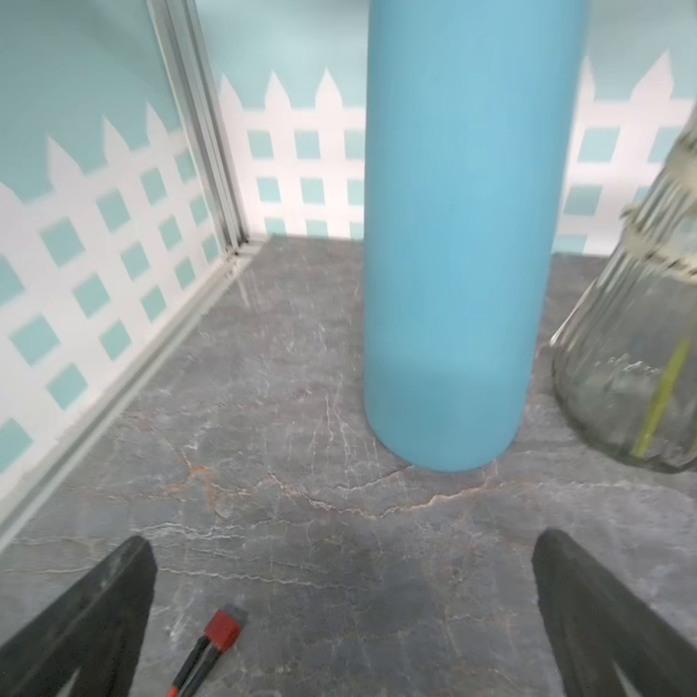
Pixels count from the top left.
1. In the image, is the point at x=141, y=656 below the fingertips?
yes
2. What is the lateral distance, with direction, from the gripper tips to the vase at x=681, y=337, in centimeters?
15.0 centimeters to the right
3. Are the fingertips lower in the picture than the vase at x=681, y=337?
yes
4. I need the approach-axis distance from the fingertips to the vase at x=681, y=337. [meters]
approximately 0.093 meters
